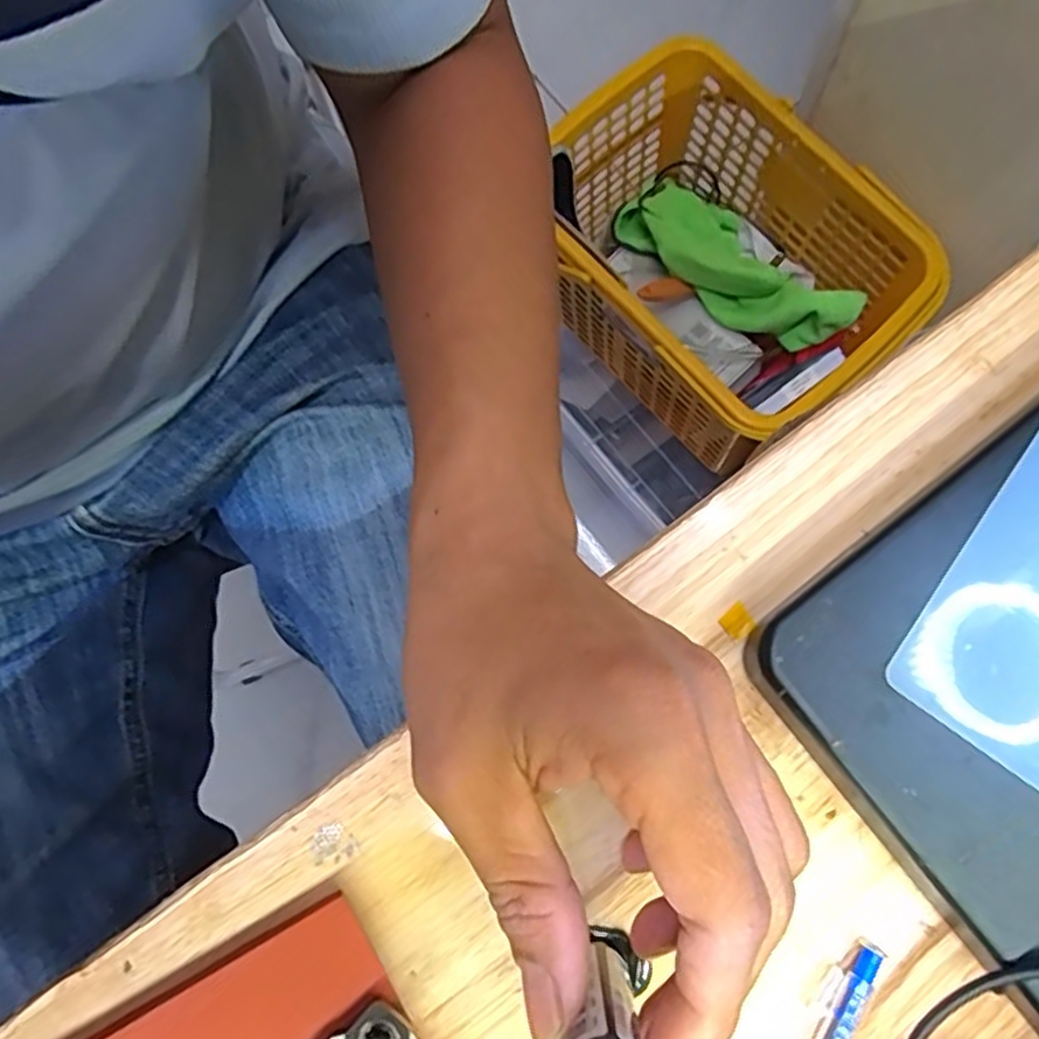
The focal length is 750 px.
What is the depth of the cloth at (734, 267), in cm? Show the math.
Endpoints: (627, 203), (836, 334)
True span ~ 25.7 cm
Span in the image = sqrt((836 - 627)**2 + (334 - 203)**2) = 247 px
Distance = focal length * true span / span in the image = 750 * 25.7 / 247 = 78.0 cm
